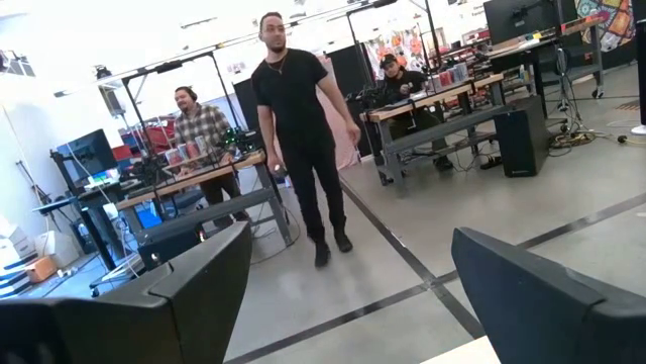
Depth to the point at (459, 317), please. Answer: 151 cm
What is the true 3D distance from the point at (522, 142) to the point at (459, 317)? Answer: 186 cm
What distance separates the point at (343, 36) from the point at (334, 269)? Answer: 371 cm
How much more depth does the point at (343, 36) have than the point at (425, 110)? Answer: 165 cm
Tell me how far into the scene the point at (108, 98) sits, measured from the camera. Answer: 399 cm
